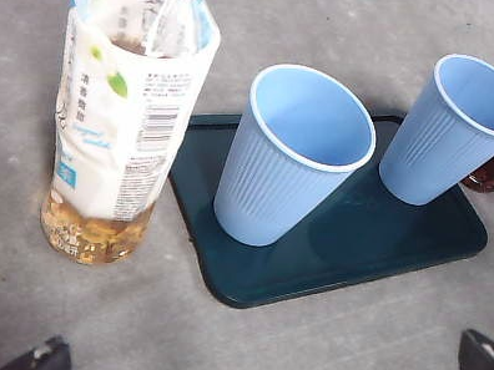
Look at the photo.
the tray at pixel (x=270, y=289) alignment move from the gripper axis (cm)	right by 0.2 and down by 11.4
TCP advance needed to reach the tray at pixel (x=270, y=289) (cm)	24.1
